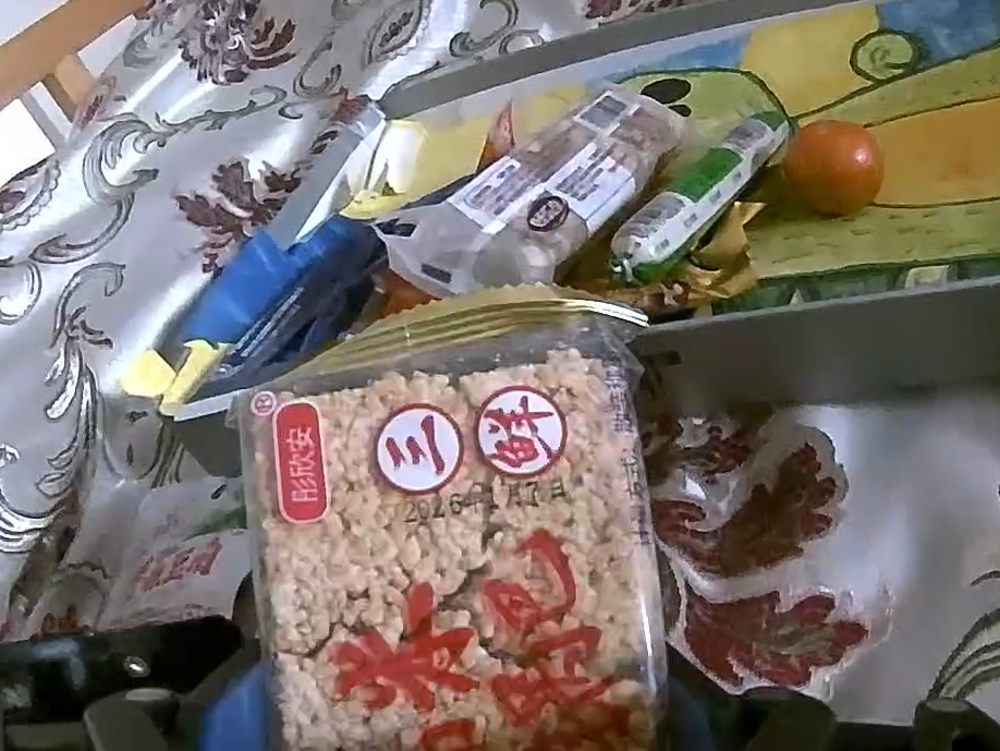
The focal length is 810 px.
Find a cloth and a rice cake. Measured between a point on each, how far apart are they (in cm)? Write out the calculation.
Cloth: at (992, 535), depth ≈ 16.1 cm
Rice cake: at (459, 622), depth ≈ 12.3 cm
Gap across the image ≈ 12.7 cm
Depth gap = 16.1 − 12.3 = 3.8 cm
Distance = √(gap across the image² + depth gap²) = √(12.7² + 3.8²) = 13.3 cm
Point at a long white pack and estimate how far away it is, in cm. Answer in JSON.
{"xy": [557, 186], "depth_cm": 23.8}
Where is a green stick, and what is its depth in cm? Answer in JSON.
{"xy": [698, 197], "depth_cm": 22.2}
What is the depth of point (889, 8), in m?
0.30
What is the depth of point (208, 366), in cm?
28.7
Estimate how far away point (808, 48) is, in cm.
32.0
